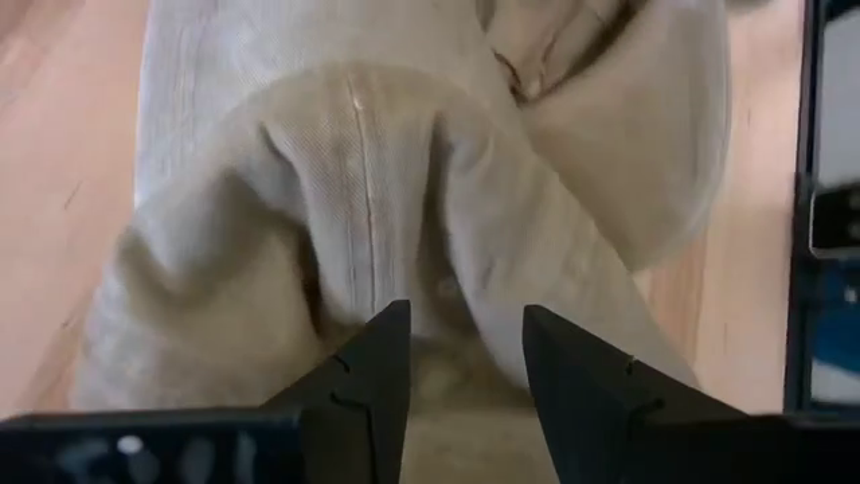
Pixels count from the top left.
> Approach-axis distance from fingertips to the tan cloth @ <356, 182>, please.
2.1 cm
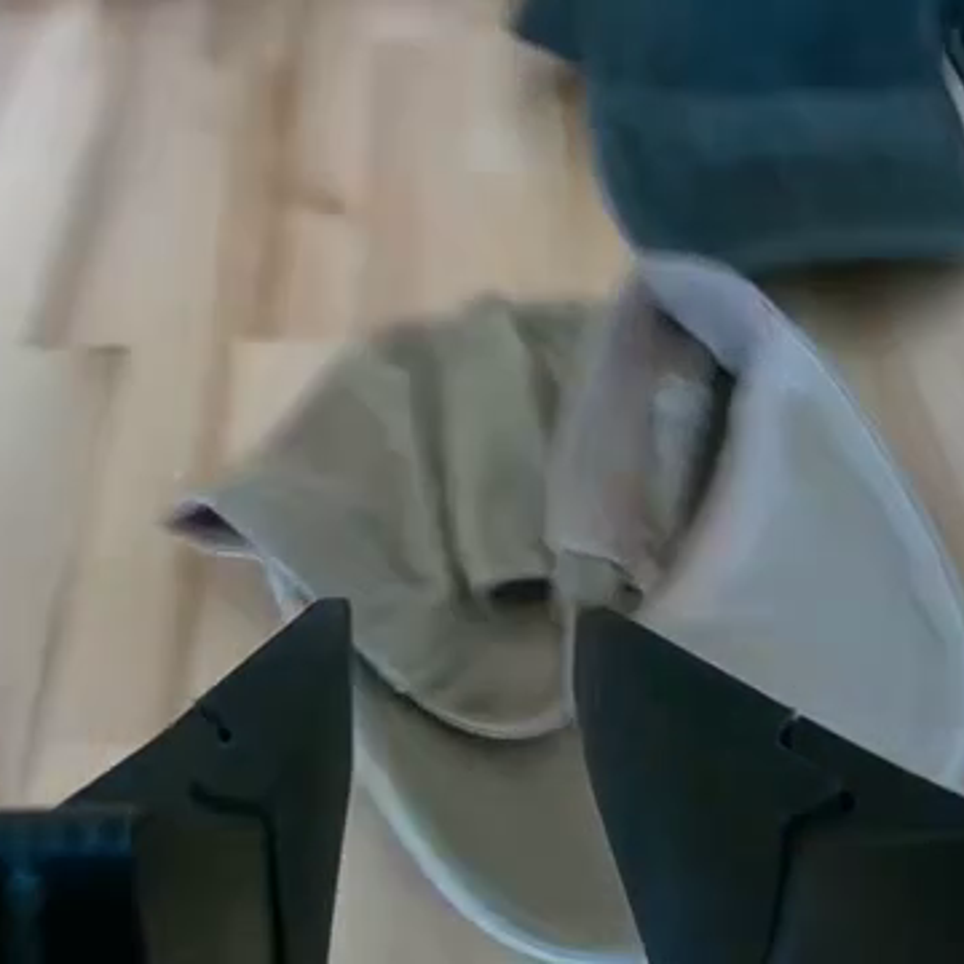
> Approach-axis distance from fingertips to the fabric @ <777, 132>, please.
30.9 cm
